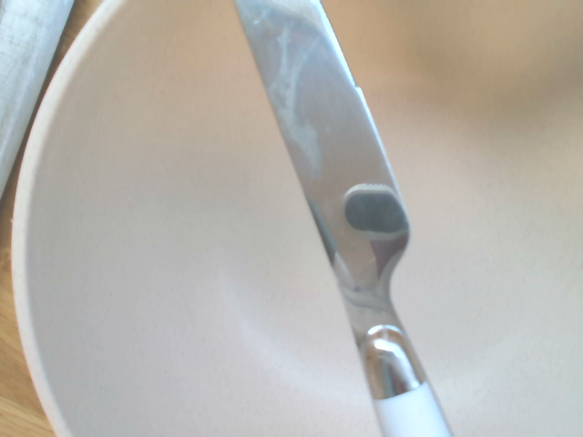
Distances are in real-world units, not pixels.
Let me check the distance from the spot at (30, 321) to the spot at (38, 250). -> 0.8 in.
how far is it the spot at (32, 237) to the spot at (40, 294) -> 0.7 in.
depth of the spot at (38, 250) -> 6.6 in.
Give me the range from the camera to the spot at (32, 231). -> 6.5 in.
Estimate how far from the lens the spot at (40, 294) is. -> 6.6 in.
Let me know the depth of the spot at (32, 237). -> 6.5 in.
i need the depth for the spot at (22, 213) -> 6.4 in.
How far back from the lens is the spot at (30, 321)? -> 6.4 in.
